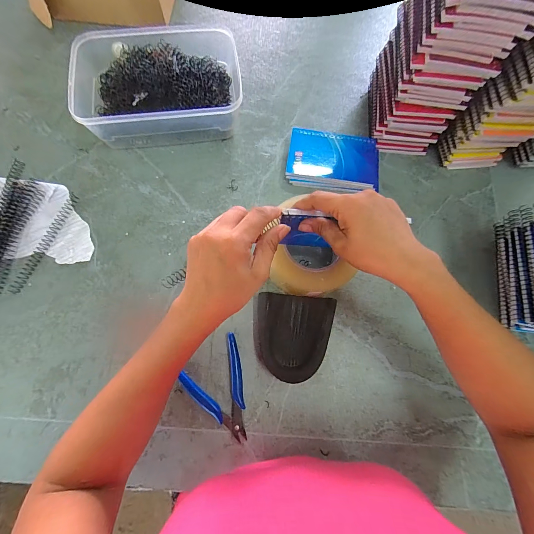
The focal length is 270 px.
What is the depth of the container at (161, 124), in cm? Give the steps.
Endpoints: (67, 87), (242, 87)
Physical size ≈ 27.1 cm
Size in pixels = 242 − 67 = 175 px
Depth = focal length × physical size / size in pixels = 270 × 27.1 / 175 = 41.8 cm
